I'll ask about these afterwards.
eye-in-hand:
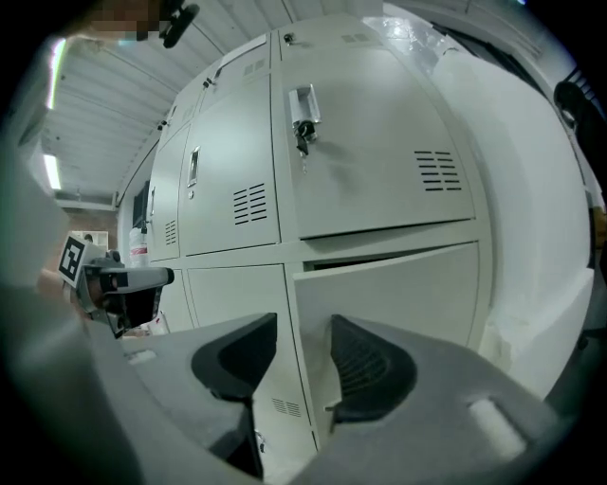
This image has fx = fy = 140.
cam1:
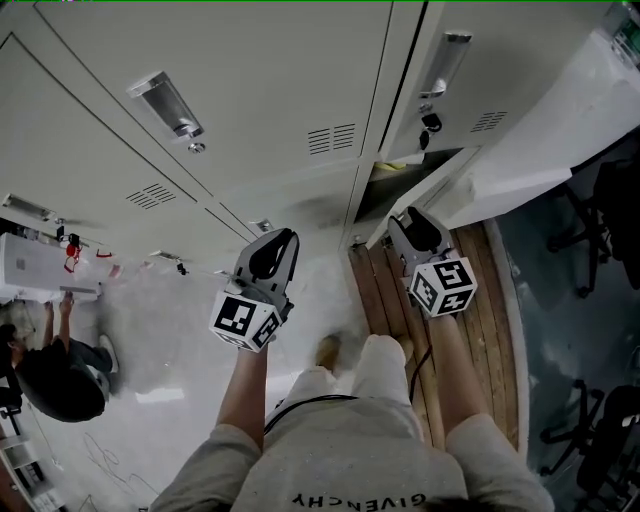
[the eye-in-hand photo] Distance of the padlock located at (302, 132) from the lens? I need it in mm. 157 millimetres.
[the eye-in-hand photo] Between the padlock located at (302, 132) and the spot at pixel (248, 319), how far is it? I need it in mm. 213 millimetres.
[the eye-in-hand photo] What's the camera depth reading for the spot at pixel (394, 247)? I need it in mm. 169 millimetres.
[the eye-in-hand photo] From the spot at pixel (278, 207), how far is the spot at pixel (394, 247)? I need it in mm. 174 millimetres.
